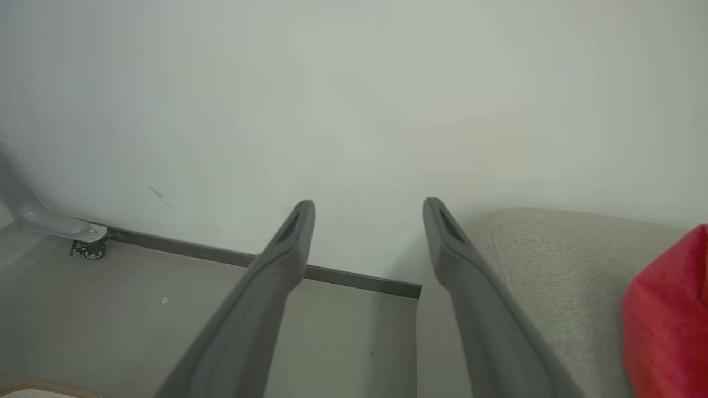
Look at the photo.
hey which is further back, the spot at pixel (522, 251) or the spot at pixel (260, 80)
the spot at pixel (260, 80)
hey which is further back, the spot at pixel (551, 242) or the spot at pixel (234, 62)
the spot at pixel (234, 62)
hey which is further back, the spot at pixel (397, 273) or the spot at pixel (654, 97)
the spot at pixel (397, 273)
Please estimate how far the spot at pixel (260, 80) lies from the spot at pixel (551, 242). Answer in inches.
about 14.7 in
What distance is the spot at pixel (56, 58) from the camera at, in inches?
about 14.4 in
